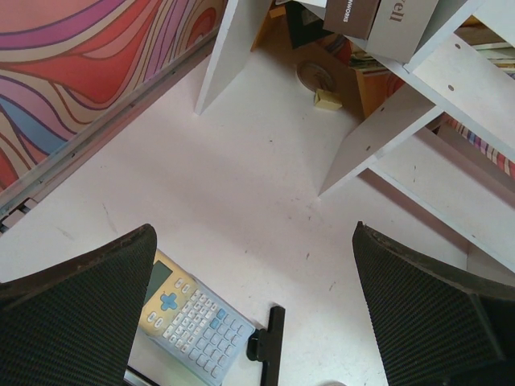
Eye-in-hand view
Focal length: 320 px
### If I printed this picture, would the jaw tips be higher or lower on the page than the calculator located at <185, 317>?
Higher

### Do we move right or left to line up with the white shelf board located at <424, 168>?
Right

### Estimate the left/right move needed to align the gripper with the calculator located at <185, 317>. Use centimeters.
Left 8.1 cm

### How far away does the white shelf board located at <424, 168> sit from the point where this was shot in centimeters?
46.3 cm

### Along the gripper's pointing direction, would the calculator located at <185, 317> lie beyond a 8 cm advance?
No

